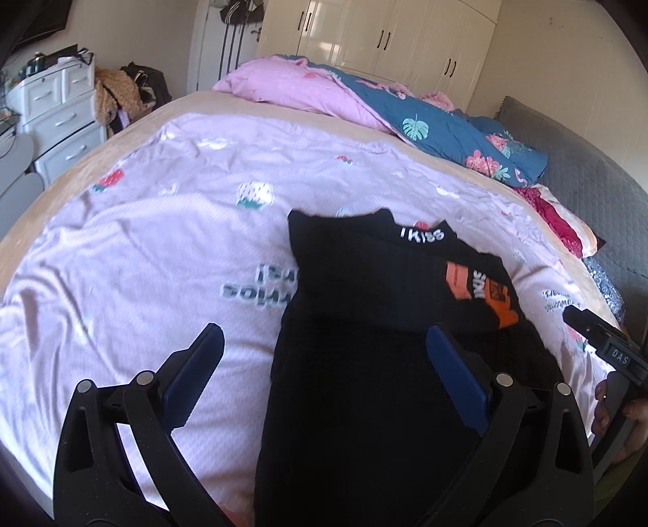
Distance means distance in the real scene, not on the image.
distance between point column 186, row 97 and point column 165, row 358: 117.7 centimeters
point column 165, row 358 distance from viewpoint: 17.2 centimeters
true distance point column 272, row 105 to point column 433, row 183: 77.6 centimeters
